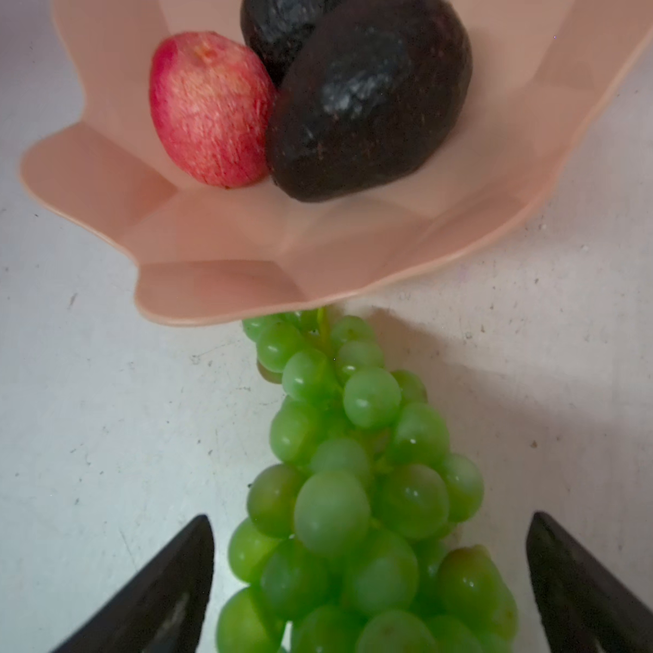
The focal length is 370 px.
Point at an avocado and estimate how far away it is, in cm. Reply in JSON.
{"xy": [376, 80], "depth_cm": 12.8}
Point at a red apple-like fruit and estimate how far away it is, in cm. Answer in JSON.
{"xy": [213, 93], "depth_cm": 14.8}
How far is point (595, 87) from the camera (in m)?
0.111
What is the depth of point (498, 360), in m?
0.147
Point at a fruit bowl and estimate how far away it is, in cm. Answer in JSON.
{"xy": [241, 252], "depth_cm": 15.9}
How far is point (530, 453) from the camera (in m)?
0.136
